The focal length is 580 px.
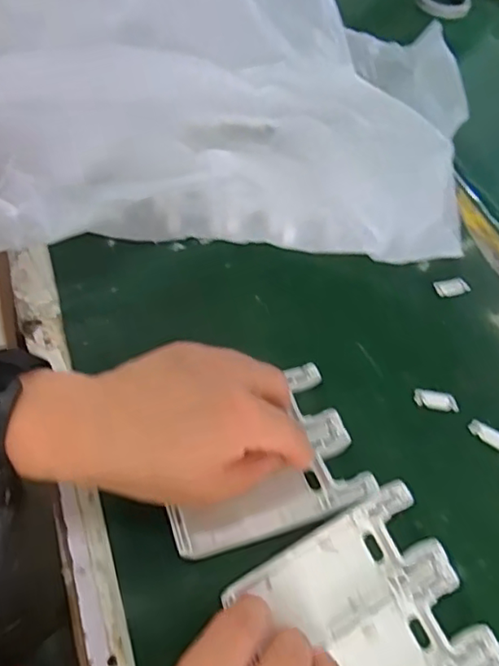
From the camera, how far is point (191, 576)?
30.2cm

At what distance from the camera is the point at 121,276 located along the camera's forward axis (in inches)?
14.64

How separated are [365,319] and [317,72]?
19.4cm

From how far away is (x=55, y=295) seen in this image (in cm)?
35.8

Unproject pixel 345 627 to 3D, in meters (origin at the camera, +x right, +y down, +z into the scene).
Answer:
(0.041, 0.130, 0.287)

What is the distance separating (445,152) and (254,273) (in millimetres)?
158

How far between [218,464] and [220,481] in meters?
0.010

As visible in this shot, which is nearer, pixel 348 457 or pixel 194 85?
pixel 348 457

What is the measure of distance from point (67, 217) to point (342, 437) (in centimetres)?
20.5

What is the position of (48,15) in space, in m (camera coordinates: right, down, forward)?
(-0.137, -0.216, 0.356)

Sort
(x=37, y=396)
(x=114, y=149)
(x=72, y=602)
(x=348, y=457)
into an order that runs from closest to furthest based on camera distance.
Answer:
1. (x=37, y=396)
2. (x=72, y=602)
3. (x=348, y=457)
4. (x=114, y=149)

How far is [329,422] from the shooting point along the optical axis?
33.6 cm

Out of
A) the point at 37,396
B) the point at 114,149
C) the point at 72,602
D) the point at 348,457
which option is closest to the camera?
the point at 37,396

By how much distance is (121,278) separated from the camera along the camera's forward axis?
371 millimetres

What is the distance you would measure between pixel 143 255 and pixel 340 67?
0.226 m

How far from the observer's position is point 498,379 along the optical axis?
1.236 feet

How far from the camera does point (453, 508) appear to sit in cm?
33.0

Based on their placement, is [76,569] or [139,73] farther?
[139,73]

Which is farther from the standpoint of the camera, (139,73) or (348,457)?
(139,73)

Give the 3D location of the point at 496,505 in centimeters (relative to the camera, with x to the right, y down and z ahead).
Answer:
(12.8, 8.8, 33.5)

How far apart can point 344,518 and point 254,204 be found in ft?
0.674

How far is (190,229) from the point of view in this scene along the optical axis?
387 millimetres

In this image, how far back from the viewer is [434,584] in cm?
30.0
